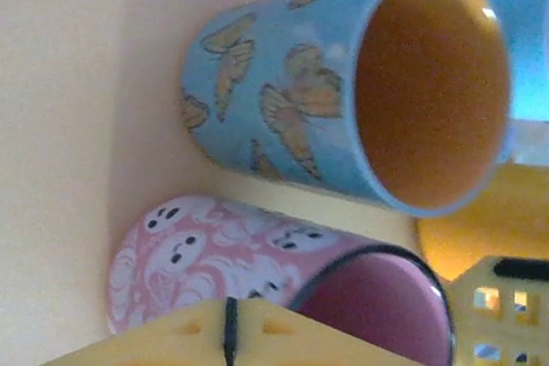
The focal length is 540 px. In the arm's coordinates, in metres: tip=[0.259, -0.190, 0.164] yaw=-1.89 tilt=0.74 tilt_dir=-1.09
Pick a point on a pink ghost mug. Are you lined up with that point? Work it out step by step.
Pink ghost mug: pixel (203, 247)
Where the gripper would land if lowered vertically: (41, 192)
Gap right in the image: about 0.043 m
Gap up in the image: about -0.015 m
Image right, in the arm's axes = (cos(yaw), sin(yaw)) = (cos(-1.89), sin(-1.89)) = (-0.314, -0.949)
Image up, in the arm's axes = (-sin(yaw), cos(yaw)) = (0.949, -0.314)
Move = gap right * image right + gap up * image up = 0.043 * (-0.314, -0.949) + (-0.015) * (0.949, -0.314) = (-0.028, -0.036) m
Goal = tip + move = (0.259, -0.190) + (-0.028, -0.036) = (0.231, -0.226) m
Distance to move = sqrt((-0.028)^2 + (-0.036)^2) = 0.046 m
Lined up (within 0.02 m)? 0.046 >= 0.02, so no
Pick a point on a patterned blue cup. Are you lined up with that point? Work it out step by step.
Patterned blue cup: pixel (330, 117)
Where the gripper would land if lowered vertically: (41, 192)
Gap right in the image: about 0.062 m
Gap up in the image: about 0.032 m
Image right, in the arm's axes = (cos(yaw), sin(yaw)) = (cos(-1.89), sin(-1.89)) = (-0.314, -0.949)
Image up, in the arm's axes = (-sin(yaw), cos(yaw)) = (0.949, -0.314)
Move = gap right * image right + gap up * image up = 0.062 * (-0.314, -0.949) + 0.032 * (0.949, -0.314) = (0.011, -0.069) m
Goal = tip + move = (0.259, -0.190) + (0.011, -0.069) = (0.270, -0.259) m
Distance to move = sqrt(0.011^2 + (-0.069)^2) = 0.070 m
Lined up (within 0.02 m)? 0.070 >= 0.02, so no
